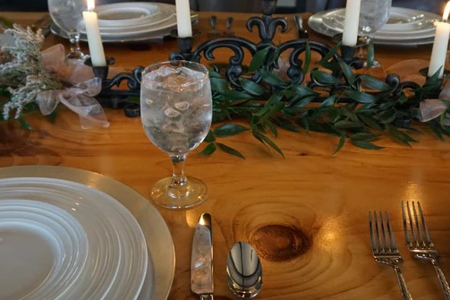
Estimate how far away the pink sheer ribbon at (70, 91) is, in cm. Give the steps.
Opposite edges: (43, 50), (107, 126)
True size ≈ 16.0 cm
Size in the image = sqrt((107 - 43)^2 + (126 - 50)^2) = 99 px
Focal length ≈ 510 px
Distance from the camera = focal length * true size / size in the image = 510 * 16.0 / 99 = 82.4 cm
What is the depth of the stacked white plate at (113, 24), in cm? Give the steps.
Opposite edges: (50, 24), (176, 24)
True size ≈ 29.9 cm
Size in the image = 176 - 50 = 126 px
Distance from the camera = focal length * true size / size in the image = 510 * 29.9 / 126 = 121.0 cm
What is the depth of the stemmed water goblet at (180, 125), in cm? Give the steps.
Opposite edges: (175, 60), (175, 209)
True size ≈ 17.5 cm
Size in the image = 209 - 60 = 149 px
Distance from the camera = focal length * true size / size in the image = 510 * 17.5 / 149 = 59.9 cm
